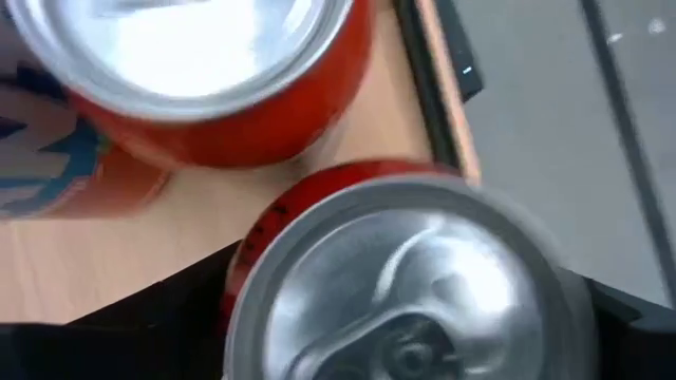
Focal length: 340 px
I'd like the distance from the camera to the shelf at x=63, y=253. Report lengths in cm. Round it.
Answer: Approximately 17 cm.
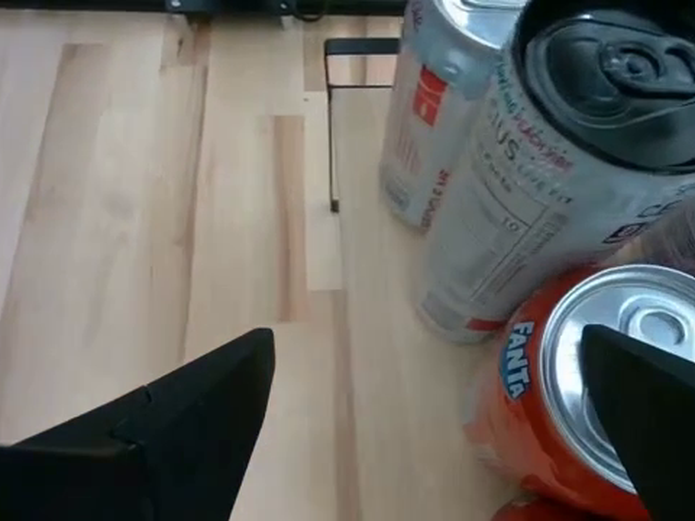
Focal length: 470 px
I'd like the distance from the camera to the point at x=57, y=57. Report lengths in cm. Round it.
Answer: Approximately 48 cm.
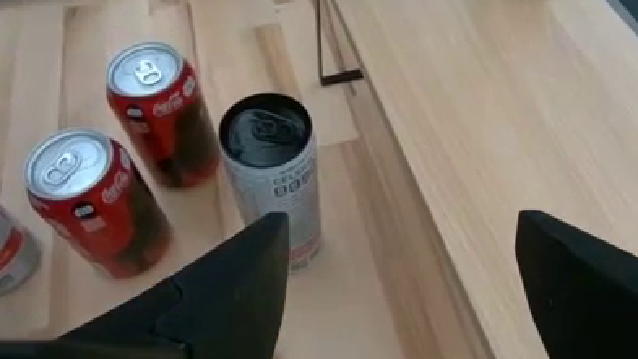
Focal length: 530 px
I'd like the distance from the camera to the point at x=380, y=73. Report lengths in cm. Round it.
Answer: Approximately 35 cm.
